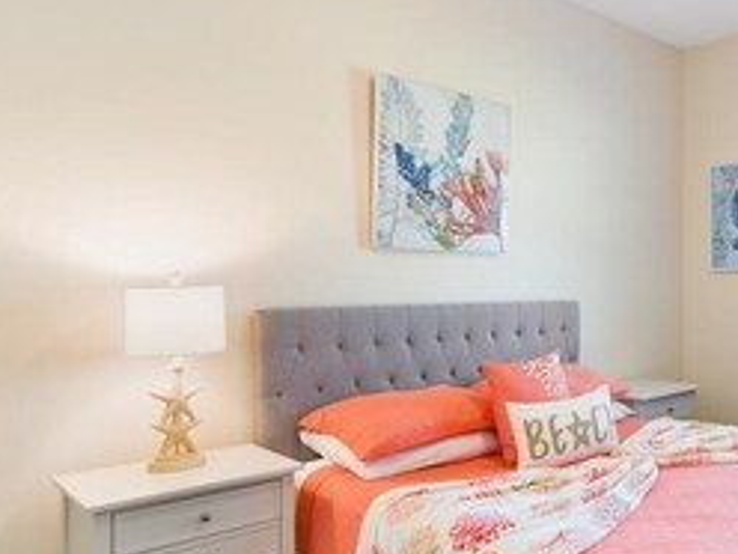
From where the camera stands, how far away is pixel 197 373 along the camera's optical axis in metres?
2.76

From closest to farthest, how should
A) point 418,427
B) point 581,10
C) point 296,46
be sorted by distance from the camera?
point 418,427, point 296,46, point 581,10

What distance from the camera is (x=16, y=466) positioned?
2.45 meters

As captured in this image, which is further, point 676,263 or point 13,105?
point 676,263

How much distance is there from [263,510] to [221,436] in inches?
20.7

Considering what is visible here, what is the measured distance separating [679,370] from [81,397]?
10.7 feet

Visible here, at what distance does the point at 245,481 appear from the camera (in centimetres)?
226

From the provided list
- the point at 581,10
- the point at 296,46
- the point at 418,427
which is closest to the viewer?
the point at 418,427

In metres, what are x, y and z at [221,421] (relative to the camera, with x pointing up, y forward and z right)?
(-0.53, 2.78, -0.48)

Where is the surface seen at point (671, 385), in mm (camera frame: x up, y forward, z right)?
(-604, 3767, 1701)

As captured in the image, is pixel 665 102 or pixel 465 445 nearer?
pixel 465 445

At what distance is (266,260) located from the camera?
2887 millimetres

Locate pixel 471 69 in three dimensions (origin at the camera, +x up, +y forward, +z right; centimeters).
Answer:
(91, 340, 51)

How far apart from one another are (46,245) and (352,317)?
1.01 metres

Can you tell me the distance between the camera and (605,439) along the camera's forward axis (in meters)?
2.53

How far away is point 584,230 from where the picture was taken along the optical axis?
379 cm

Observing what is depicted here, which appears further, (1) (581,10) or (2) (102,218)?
(1) (581,10)

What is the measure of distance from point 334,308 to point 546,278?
48.6 inches

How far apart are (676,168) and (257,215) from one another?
107 inches

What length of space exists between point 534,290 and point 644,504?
5.75 ft

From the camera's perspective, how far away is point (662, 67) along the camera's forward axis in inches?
167

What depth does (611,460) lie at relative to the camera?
240 cm

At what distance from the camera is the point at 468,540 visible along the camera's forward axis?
1.77 m
